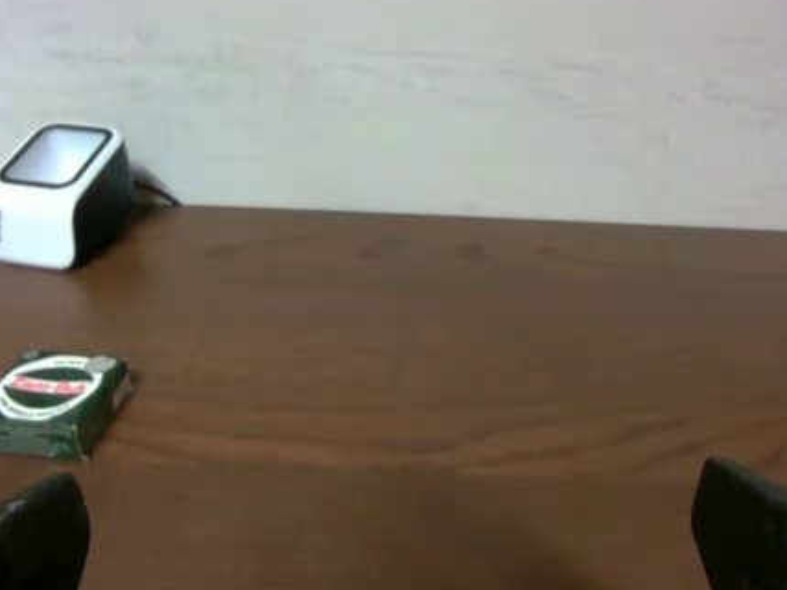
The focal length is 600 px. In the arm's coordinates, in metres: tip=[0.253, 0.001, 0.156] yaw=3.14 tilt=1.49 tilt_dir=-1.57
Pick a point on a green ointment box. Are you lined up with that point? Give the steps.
Green ointment box: pixel (46, 410)
Spot straight below the gripper: below the picture
Error right in the picture ≈ -0.171 m
Error up in the picture ≈ 0.180 m
Picture right, in the arm's axes = (cos(yaw), sin(yaw)) = (cos(3.14), sin(3.14)) = (-1.000, 0.002)
Picture up, in the arm's axes = (-sin(yaw), cos(yaw)) = (-0.002, -1.000)
Move = error right × picture right + error up × picture up = -0.171 × (-1.000, 0.002) + 0.180 × (-0.002, -1.000) = (0.171, -0.180) m
New position = tip + move = (0.253, 0.001) + (0.171, -0.180) = (0.424, -0.179) m
Length of the move = √(0.171² + (-0.180)²) = 0.248 m
Lined up (within 0.02 m)? 0.248 ≥ 0.02, so no
